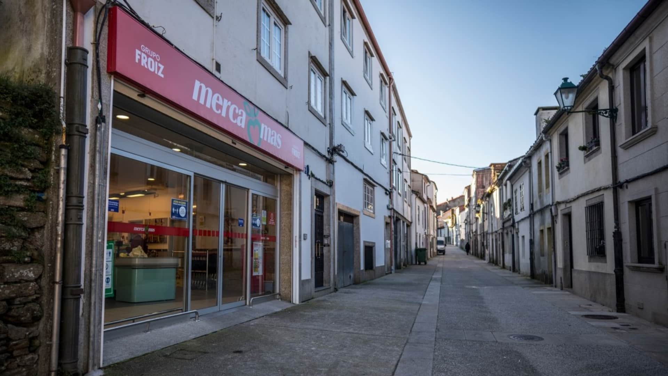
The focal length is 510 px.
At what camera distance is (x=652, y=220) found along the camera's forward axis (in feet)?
31.1

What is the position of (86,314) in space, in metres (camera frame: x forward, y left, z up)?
(4.98, 2.43, -1.24)

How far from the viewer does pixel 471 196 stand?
213 ft

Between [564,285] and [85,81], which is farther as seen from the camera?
[564,285]

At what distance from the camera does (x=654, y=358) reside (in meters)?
6.43

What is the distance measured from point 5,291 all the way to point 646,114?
10452mm

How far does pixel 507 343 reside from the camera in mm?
7402

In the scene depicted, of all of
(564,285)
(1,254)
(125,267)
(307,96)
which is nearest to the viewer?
(1,254)

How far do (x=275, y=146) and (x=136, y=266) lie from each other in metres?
3.89

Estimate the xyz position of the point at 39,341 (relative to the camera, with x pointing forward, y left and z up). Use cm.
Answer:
(455, 265, -137)

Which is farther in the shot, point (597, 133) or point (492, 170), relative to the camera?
point (492, 170)

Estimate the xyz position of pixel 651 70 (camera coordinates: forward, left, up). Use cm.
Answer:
(919, -576, 212)

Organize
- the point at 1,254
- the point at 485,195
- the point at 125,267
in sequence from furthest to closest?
the point at 485,195 > the point at 125,267 > the point at 1,254

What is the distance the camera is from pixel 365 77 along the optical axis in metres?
19.7

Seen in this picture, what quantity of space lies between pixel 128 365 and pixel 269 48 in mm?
6875

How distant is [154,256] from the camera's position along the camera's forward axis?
739 cm

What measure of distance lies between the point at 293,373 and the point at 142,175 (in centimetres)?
350

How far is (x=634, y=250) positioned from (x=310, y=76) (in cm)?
826

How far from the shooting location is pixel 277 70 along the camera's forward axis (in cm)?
1061

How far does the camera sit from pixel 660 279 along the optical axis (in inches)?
352

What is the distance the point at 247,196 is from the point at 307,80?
3.75 metres

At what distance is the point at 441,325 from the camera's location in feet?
29.5

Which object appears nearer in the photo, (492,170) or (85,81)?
(85,81)
